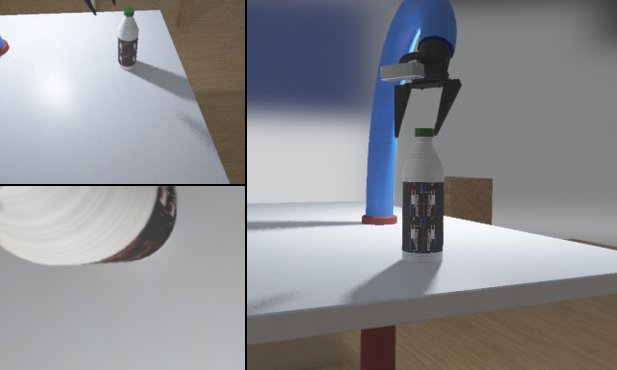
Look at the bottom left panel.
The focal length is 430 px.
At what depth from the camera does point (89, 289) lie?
0.296 m

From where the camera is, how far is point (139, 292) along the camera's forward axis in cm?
29.0

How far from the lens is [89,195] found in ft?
0.406

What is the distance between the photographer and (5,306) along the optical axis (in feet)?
1.011

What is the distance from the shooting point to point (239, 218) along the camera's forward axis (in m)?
0.275

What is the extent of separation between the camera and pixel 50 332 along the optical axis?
303 mm

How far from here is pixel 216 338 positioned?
0.922ft
